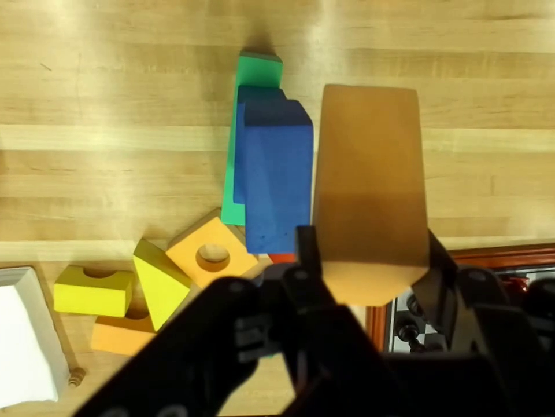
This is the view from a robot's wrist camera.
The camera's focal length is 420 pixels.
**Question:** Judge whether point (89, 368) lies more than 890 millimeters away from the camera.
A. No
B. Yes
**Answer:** A

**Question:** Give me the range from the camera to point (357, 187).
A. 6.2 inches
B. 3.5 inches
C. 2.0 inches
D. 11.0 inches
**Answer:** A

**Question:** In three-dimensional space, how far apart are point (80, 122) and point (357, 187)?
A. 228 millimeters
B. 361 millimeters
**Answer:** B

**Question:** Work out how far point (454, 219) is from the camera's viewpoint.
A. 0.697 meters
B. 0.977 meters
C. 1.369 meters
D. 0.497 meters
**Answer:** D

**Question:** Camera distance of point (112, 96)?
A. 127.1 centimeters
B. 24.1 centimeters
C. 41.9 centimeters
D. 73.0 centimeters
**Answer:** C

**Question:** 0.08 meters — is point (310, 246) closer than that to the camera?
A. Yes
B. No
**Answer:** B

